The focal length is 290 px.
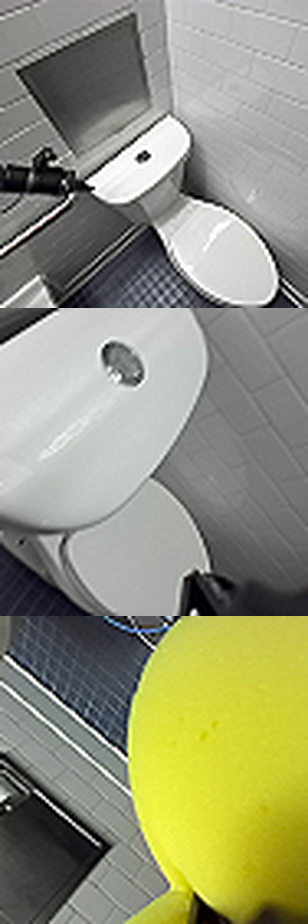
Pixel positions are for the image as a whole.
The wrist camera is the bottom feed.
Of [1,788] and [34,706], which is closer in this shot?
[1,788]

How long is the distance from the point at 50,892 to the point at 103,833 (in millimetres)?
214

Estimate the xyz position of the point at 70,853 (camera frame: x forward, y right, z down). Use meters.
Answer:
(0.852, -0.240, 0.243)

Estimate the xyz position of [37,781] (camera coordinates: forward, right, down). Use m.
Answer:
(0.935, -0.363, 0.036)

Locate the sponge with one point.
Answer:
(280, 765)

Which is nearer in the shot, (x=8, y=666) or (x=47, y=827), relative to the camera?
(x=47, y=827)

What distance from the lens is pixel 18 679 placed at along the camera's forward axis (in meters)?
1.105

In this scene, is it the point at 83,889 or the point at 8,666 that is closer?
the point at 83,889

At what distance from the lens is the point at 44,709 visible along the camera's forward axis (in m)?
1.076

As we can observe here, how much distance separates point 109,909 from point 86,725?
639 mm

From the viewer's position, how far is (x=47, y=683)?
109.6cm

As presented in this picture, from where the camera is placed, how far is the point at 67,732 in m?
1.056

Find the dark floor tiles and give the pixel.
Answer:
(67, 666)

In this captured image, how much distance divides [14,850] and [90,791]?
0.274m

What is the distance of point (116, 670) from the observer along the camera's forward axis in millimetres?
890

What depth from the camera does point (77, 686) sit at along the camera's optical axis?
1.024m

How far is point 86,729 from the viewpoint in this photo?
1088 millimetres

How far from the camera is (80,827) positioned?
892 mm

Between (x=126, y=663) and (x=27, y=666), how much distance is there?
46.1 centimetres
